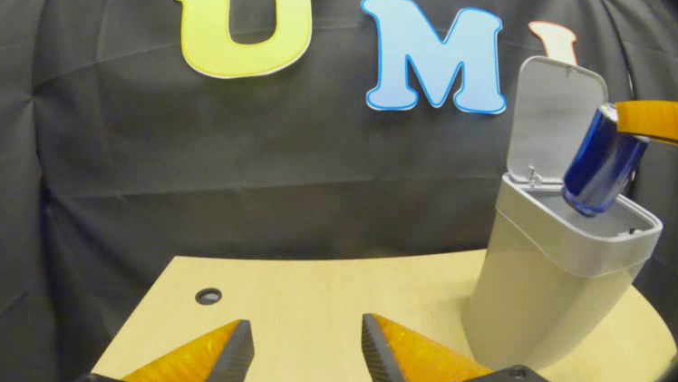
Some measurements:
<question>Tell me the distance between the camera and the spot at pixel (446, 63). Report lengths in centimetres. Format: JSON</question>
<answer>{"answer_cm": 55.7}</answer>
<question>Checking: how far is the spot at pixel (305, 35) from the wooden table at (305, 288) (centimetres)? Format: JSON</question>
<answer>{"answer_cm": 59.1}</answer>
<question>Between the spot at pixel (401, 168) and the spot at pixel (325, 291), how far is it (centimetres)? Format: JSON</question>
<answer>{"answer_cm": 34.5}</answer>
